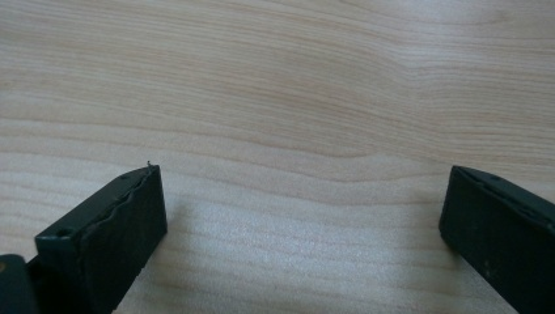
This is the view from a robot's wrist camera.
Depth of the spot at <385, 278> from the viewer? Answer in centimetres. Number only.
9.0
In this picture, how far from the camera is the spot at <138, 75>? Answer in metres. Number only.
0.127
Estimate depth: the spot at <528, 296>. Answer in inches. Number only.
2.4
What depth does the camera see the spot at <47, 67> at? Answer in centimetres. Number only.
13.0
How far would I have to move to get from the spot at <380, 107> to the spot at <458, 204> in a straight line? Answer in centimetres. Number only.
5.4
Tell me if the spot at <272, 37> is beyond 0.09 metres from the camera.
yes
